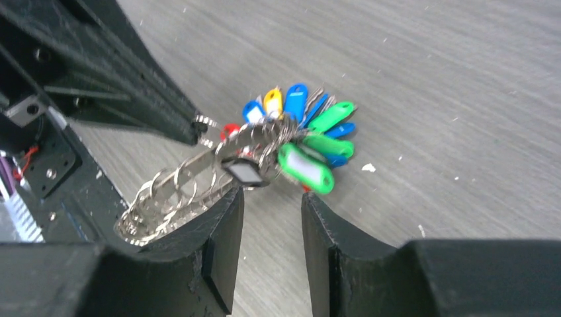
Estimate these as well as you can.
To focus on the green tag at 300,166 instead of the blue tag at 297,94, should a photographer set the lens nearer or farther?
nearer
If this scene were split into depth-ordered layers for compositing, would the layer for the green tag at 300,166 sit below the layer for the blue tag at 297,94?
no
